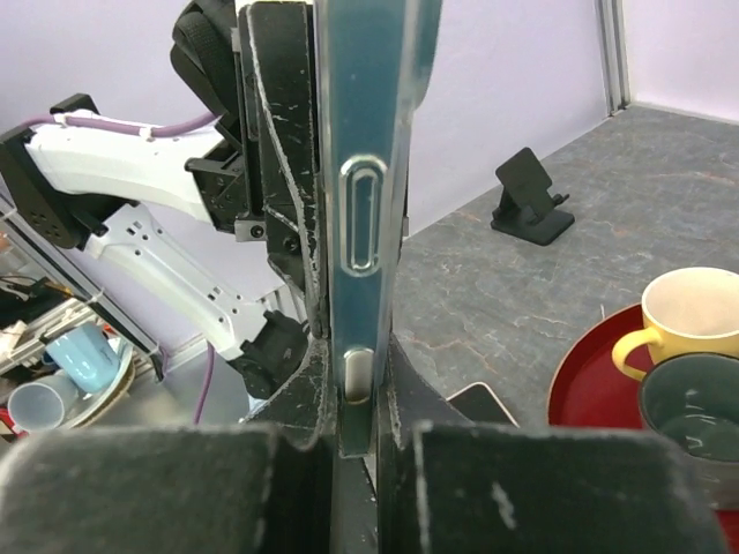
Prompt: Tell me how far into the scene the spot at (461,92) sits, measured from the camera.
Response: ~0.794 m.

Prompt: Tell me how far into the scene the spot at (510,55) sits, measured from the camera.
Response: ~0.787 m.

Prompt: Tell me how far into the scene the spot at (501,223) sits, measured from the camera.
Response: ~0.713 m.

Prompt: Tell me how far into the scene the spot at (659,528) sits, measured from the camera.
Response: ~0.031 m.

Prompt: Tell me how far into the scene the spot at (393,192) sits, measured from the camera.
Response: ~0.072 m.

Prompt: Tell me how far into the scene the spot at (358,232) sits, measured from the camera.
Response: ~0.076 m.

